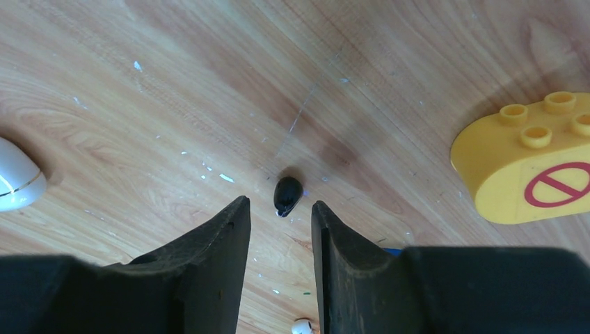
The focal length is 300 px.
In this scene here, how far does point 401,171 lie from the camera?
155 mm

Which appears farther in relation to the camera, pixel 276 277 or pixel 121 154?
pixel 276 277

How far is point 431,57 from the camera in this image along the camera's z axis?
4.62 inches

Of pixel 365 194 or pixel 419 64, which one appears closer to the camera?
pixel 419 64

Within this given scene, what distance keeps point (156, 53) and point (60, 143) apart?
0.084 metres

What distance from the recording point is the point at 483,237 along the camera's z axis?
0.608 ft

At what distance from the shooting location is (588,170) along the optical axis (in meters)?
0.109

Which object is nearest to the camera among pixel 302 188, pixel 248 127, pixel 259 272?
pixel 248 127

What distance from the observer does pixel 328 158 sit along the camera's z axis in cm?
15.3

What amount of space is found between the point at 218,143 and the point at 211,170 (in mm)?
19

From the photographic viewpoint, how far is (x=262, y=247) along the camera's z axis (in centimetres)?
20.7

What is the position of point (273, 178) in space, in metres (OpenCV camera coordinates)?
(-0.010, 0.007, 0.165)

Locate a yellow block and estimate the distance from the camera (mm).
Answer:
(529, 167), 109 mm

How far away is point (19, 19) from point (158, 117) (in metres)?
0.062

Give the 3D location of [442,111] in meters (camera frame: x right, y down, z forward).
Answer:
(0.067, -0.024, 0.132)

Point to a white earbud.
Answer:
[301, 325]

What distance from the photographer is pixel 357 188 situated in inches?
6.53

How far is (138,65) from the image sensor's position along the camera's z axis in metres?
0.128

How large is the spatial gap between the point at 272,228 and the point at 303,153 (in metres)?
0.064
